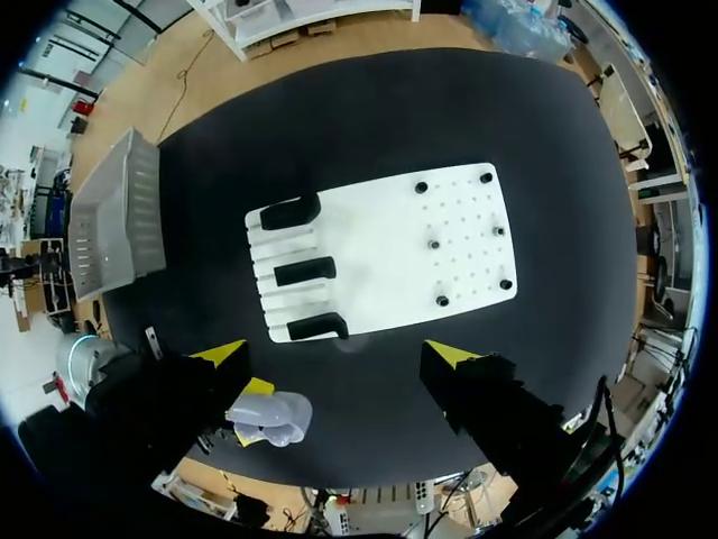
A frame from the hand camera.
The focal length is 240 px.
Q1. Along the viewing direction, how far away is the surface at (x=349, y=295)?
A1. 248 mm

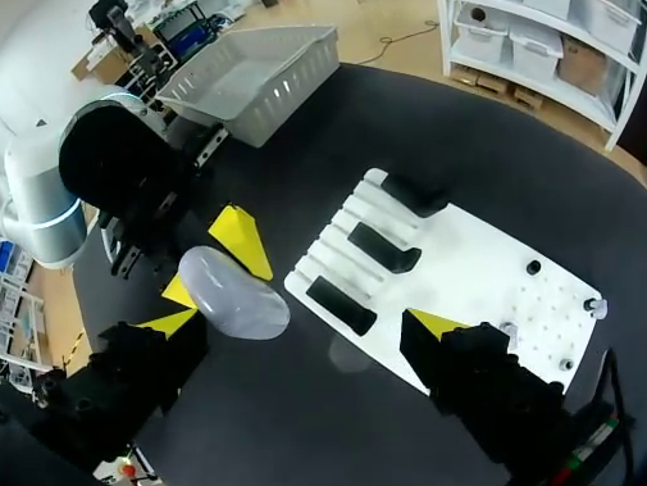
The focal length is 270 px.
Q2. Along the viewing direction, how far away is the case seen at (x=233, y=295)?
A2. 109 mm

